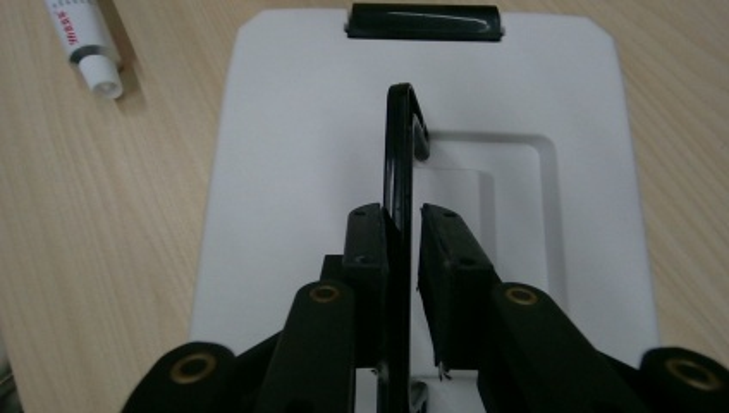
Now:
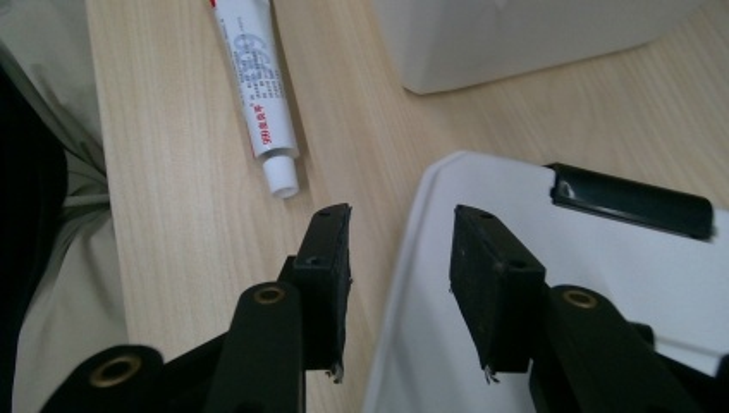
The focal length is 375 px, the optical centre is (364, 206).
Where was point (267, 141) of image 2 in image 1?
[73, 42]
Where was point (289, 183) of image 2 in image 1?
[106, 78]
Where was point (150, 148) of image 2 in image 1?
out of view
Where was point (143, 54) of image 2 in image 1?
out of view
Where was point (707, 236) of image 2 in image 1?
[498, 37]
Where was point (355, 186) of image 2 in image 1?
[185, 81]
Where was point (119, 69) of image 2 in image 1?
out of view
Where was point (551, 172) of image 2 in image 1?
[344, 11]
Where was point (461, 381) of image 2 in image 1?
[276, 209]
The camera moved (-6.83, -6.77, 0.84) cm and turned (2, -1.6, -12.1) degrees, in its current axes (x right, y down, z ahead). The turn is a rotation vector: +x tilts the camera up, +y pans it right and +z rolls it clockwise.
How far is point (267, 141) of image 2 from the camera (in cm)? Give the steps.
Same point in image 1: (73, 42)
Lens distortion: small
With the camera's turn undone = (73, 42) rotated by (-2, 1.6, 12.1) degrees = (132, 6)
Disparity in x = 132 - 267 = -135 px
Pixels from centre = 132 - 364 = -232 px
Depth = (focal length · move right - pixels from centre · move ahead) / disparity = (375 · (-6.83) - (-232) · 0.84) / (-135) = (-2561.25 - (-194.88)) / (-135) = -2366.37 / (-135) = 17.5 cm
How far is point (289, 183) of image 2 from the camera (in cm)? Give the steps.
Same point in image 1: (106, 78)
Lens distortion: small
With the camera's turn undone = (106, 78) rotated by (-2, 1.6, 12.1) degrees = (154, 46)
Disparity in y = 46 - 183 = -137 px
Pixels from centre = 46 - 206 = -160 px
Depth = (focal length · move down - pixels from centre · move ahead) / disparity = (375 · (-6.77) - (-160) · 0.84) / (-137) = (-2538.75 - (-134.4)) / (-137) = -2404.35 / (-137) = 17.6 cm
